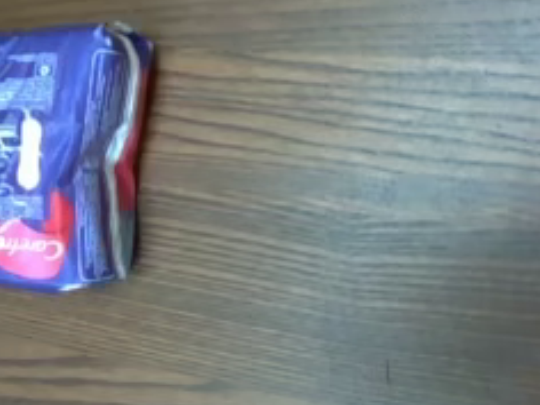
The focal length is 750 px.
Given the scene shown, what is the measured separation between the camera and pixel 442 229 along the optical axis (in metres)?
0.341

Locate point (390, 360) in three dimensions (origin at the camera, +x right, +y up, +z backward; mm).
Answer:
(53, -71, -349)

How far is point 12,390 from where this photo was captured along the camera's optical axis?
404mm

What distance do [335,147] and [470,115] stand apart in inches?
2.38

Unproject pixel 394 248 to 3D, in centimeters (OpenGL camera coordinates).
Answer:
(5.5, -2.0, -34.7)

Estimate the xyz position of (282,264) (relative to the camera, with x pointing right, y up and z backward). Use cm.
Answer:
(0.5, -2.9, -36.1)

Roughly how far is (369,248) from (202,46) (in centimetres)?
12.8

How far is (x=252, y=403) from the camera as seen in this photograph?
0.367m

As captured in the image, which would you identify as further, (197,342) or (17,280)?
(197,342)

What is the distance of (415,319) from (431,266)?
0.082ft

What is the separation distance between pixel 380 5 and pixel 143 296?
184 millimetres

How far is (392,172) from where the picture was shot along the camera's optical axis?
1.137ft

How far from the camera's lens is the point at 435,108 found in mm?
341

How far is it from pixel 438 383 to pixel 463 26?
0.158 metres

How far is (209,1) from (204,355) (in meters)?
0.177

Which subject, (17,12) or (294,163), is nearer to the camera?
(294,163)

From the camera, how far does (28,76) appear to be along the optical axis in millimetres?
333

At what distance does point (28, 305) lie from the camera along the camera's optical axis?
39.9 centimetres

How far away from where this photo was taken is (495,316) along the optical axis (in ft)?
1.105

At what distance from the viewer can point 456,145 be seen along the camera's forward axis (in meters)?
0.339

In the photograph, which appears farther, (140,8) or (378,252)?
(140,8)
